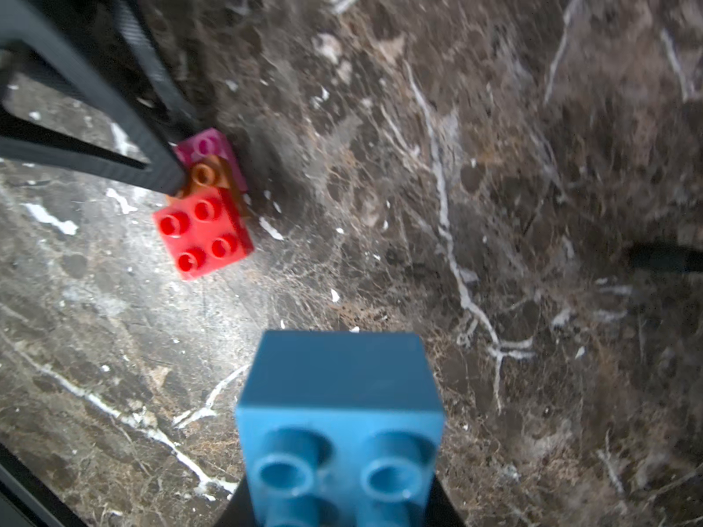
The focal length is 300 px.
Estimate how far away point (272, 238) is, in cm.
19.0
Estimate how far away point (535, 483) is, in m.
0.24
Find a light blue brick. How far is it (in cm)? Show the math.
Position in the image: (341, 401)
Edges: (237, 428), (443, 428)
Span in pixels = 443 - 237 = 206 px
Real span ≈ 3.6 cm
Depth = focal length * real span / span in pixels = 300 * 3.6 / 206 = 5.2 cm
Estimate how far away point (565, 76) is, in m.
0.18
